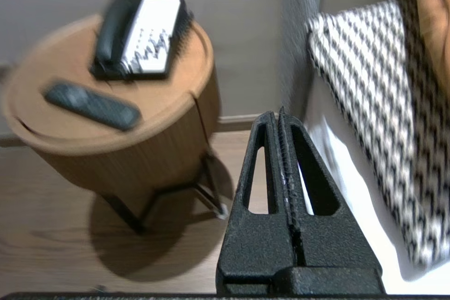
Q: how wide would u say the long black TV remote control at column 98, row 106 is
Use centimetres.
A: 5cm.
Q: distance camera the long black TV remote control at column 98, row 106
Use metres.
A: 0.51m.
